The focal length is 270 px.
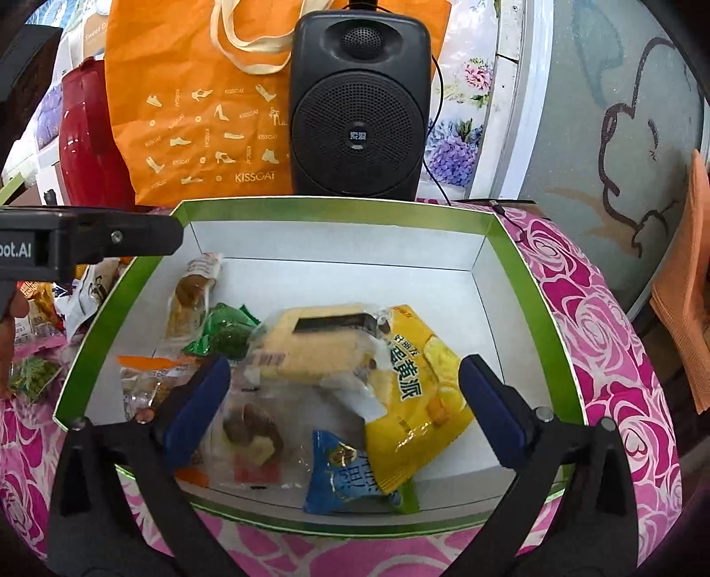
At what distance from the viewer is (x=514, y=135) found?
11.66 inches

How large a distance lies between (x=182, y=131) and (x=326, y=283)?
255mm

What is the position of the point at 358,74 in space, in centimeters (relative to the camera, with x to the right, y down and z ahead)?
(1.2, -16.4, 17.4)

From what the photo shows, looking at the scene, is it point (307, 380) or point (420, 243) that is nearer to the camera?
point (307, 380)

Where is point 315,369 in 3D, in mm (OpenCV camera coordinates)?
(-14, 45, 131)

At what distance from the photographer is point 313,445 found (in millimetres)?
129

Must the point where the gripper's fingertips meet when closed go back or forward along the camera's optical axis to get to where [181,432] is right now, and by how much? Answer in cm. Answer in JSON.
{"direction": "back", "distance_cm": 6.7}

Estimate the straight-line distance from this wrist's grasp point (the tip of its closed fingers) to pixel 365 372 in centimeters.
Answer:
1.5

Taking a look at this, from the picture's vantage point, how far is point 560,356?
0.361 ft

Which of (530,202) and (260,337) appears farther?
(530,202)

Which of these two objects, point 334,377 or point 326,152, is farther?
point 326,152

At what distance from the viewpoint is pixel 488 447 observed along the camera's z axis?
13.3 cm

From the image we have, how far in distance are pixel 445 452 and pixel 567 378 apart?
84 millimetres

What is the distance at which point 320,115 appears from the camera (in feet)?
0.652

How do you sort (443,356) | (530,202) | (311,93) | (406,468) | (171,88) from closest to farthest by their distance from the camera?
(406,468), (443,356), (311,93), (171,88), (530,202)

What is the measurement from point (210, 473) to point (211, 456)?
0.039 feet

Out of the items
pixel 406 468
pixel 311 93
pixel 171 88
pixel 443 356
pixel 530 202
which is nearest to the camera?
pixel 406 468

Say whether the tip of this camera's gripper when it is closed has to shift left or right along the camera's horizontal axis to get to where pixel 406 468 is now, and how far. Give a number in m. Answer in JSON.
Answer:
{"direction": "right", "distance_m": 0.029}

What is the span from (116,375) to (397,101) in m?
0.294

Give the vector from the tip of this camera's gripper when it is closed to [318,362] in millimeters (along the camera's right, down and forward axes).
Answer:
(-14, 6, 5)

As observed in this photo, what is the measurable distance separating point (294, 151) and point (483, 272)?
19.9cm

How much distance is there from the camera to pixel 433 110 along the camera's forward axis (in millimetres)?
310

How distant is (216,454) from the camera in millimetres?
126

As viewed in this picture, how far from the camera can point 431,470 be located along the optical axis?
12.7 cm

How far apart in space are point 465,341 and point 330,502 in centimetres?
15.0

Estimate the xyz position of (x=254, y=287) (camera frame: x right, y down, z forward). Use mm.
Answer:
(-76, 7, 228)

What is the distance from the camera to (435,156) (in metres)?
0.360
